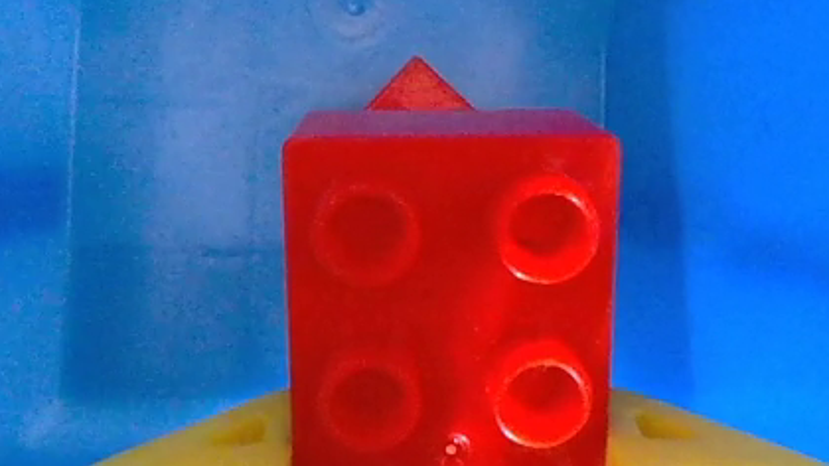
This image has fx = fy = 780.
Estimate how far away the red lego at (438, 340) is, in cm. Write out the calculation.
Physical size ≈ 2.9 cm
Edge pixels: (291, 340), (608, 340)
Apparent size = 608 - 291 = 317 px
Depth = focal length * physical size / apparent size = 780 * 2.9 / 317 = 7.1 cm
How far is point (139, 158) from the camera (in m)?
0.17
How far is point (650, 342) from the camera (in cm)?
16.0
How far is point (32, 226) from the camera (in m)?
0.15
